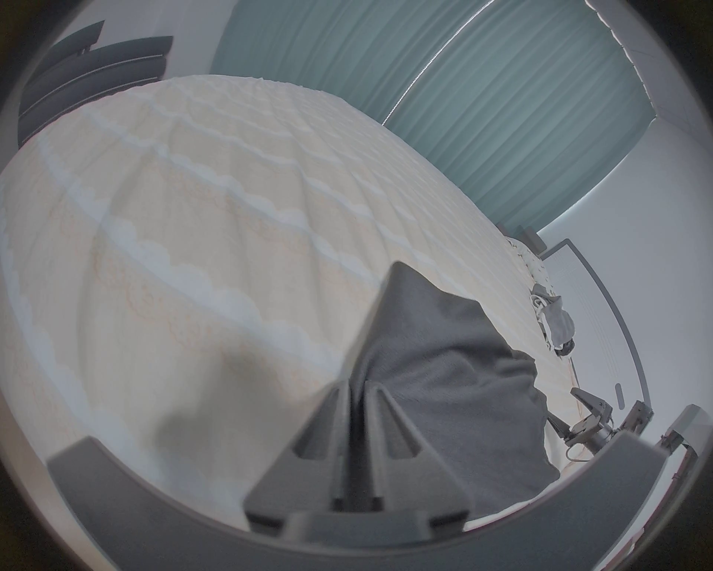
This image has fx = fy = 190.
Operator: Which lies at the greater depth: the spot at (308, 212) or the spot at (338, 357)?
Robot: The spot at (308, 212)
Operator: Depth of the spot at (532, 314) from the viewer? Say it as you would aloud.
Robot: Fifty centimetres
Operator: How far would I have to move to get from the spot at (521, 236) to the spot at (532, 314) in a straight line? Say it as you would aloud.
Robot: One hundred fifty-four centimetres
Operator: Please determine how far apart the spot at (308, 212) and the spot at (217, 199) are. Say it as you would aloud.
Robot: Seven centimetres
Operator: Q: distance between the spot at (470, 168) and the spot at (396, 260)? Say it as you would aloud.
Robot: One hundred sixty-three centimetres
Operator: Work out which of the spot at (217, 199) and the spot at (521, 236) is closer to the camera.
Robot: The spot at (217, 199)
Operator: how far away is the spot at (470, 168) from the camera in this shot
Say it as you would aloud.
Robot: One hundred twenty-three centimetres
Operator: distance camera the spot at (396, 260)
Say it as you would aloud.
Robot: Eighteen centimetres
